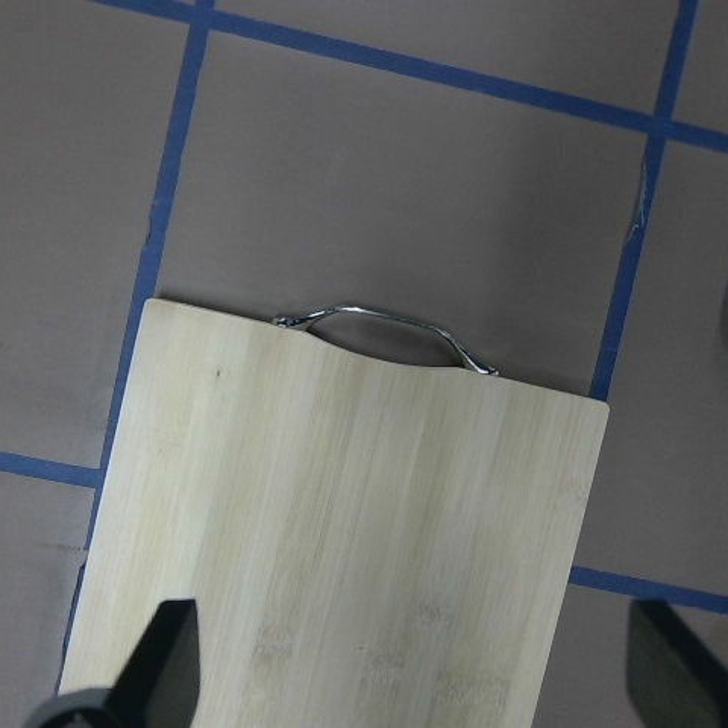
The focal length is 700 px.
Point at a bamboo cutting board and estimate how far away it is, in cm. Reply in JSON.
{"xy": [349, 533], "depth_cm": 35.8}
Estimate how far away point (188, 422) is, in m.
0.353
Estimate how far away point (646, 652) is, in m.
0.135
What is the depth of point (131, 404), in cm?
35.2
